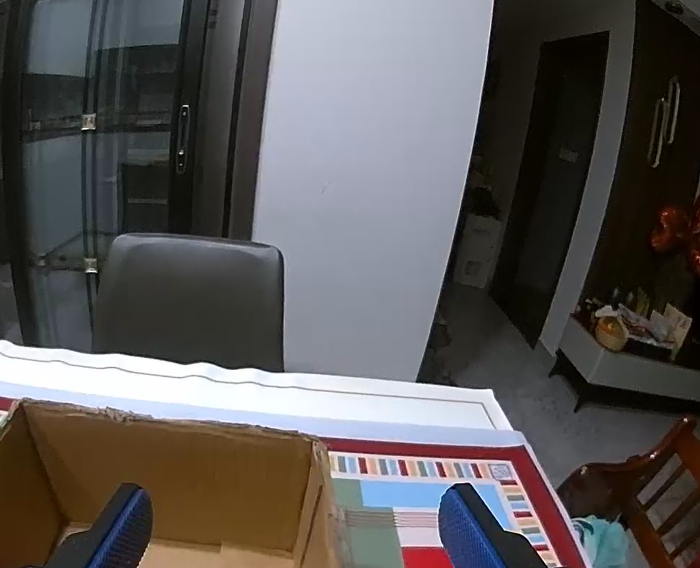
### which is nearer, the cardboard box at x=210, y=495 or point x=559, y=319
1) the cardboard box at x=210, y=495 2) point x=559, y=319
1

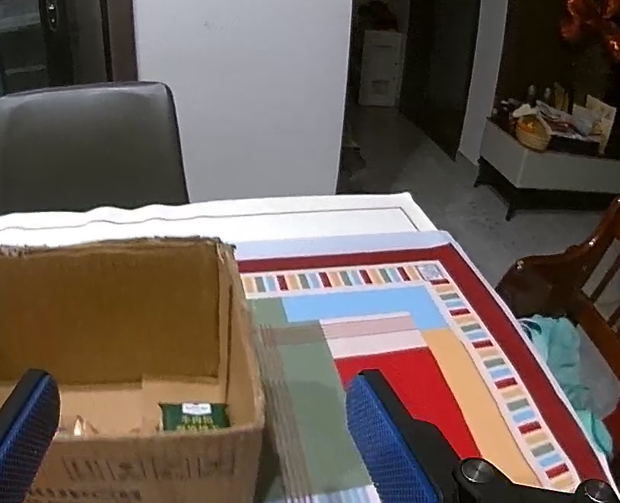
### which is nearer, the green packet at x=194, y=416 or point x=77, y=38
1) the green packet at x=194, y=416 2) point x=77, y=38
1

